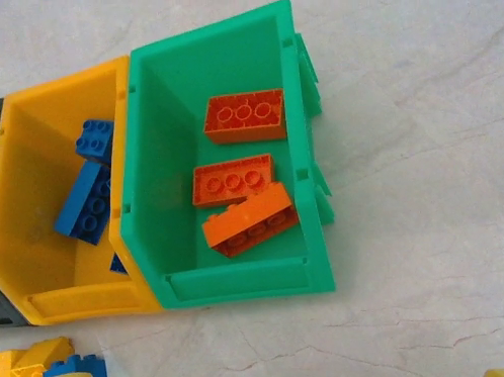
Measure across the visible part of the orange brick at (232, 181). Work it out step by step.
True span ≈ 6.4 cm
Edges: (193, 189), (272, 174)
Span in the image = √((272 − 193)² + (189 − 174)²) = 80 px
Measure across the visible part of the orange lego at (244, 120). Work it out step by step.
True span ≈ 3.8 cm
Edges: (242, 93), (246, 142)
Span in the image = √((246 − 242)² + (142 − 93)²) = 49 px
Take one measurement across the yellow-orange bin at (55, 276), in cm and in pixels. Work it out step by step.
True span ≈ 18.3 cm
Edges: (44, 84), (73, 320)
Span in the image = √((73 − 44)² + (320 − 84)²) = 238 px
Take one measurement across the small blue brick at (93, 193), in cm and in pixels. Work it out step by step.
True span ≈ 6.3 cm
Edges: (75, 236), (105, 167)
Span in the image = √((105 − 75)² + (236 − 167)²) = 75 px
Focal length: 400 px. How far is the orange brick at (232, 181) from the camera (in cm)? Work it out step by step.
Distance from the camera = focal length × true span / span in the image = 400 × 6.4 / 80 = 32.0 cm
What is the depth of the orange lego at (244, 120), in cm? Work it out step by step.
Distance from the camera = focal length × true span / span in the image = 400 × 3.8 / 49 = 31.0 cm
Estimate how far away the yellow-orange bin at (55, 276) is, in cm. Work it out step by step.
Distance from the camera = focal length × true span / span in the image = 400 × 18.3 / 238 = 30.8 cm
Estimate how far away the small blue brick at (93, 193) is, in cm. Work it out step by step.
Distance from the camera = focal length × true span / span in the image = 400 × 6.3 / 75 = 33.6 cm
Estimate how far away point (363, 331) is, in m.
0.26
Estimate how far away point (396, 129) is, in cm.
28.6
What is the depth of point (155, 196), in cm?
26.6
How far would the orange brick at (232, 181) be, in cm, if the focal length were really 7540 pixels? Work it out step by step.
Distance from the camera = focal length × true span / span in the image = 7540 × 6.4 / 80 = 603.2 cm
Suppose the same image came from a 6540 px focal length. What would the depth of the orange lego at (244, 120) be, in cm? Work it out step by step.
Distance from the camera = focal length × true span / span in the image = 6540 × 3.8 / 49 = 507.2 cm
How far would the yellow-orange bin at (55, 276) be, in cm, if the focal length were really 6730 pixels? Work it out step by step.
Distance from the camera = focal length × true span / span in the image = 6730 × 18.3 / 238 = 517.5 cm
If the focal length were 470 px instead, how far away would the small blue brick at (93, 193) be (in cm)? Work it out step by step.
Distance from the camera = focal length × true span / span in the image = 470 × 6.3 / 75 = 39.5 cm
